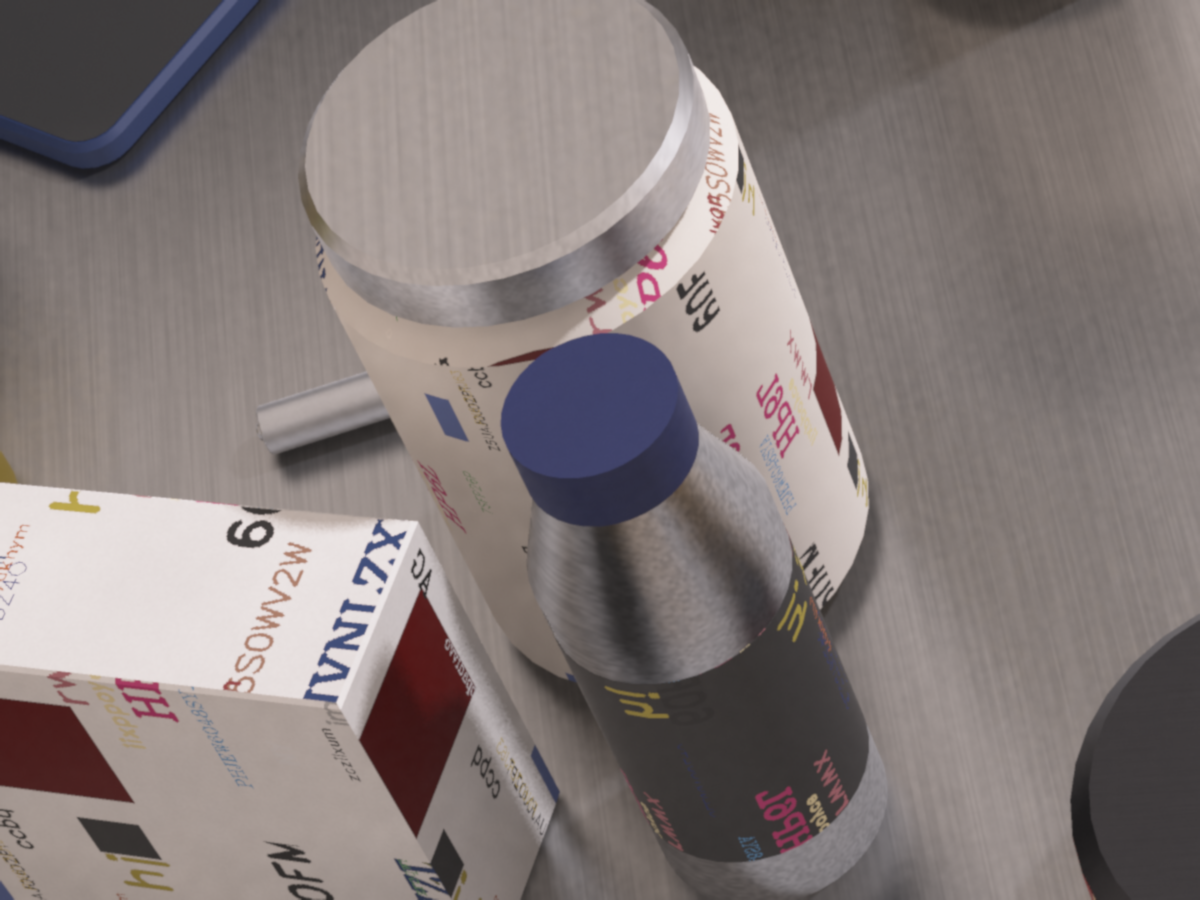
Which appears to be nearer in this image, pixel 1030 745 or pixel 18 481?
pixel 1030 745

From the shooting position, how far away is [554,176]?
0.685m

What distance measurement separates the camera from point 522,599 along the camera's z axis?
75.1 centimetres

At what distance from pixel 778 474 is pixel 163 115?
232mm

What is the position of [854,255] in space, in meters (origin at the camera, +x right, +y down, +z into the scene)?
(0.052, -0.039, 0.823)

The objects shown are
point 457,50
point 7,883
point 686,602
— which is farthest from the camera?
point 7,883

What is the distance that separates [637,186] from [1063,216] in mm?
161

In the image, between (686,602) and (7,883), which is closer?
(686,602)

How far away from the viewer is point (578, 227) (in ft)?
2.217

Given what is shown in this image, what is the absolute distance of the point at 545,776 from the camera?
75.3 centimetres

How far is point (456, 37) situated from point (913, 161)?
0.498 ft

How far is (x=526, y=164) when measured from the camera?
688mm

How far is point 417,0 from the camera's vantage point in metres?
0.909

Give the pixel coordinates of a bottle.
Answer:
(690, 626)

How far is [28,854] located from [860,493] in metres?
0.171

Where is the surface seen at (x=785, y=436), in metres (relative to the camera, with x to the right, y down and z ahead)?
(0.033, -0.002, 0.732)

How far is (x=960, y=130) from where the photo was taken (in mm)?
836

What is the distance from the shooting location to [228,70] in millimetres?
912
